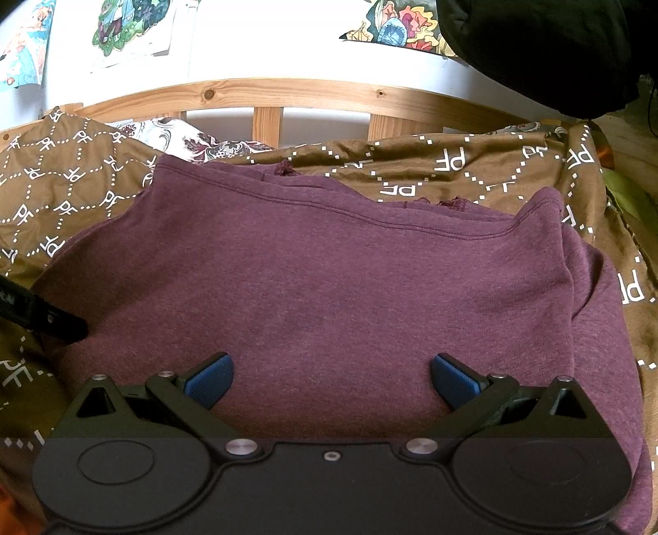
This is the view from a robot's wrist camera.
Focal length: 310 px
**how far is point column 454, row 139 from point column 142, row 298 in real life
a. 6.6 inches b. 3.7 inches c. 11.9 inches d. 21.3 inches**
c.

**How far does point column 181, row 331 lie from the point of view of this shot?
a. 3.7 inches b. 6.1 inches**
b.

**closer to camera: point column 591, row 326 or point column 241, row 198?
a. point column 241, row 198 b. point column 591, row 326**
b.

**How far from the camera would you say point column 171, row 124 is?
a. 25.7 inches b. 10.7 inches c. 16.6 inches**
c.

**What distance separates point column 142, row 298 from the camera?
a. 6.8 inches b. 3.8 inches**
a.

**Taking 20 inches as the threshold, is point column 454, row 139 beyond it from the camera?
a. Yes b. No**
b.

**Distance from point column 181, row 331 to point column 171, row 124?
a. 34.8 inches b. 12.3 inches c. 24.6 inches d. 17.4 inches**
d.

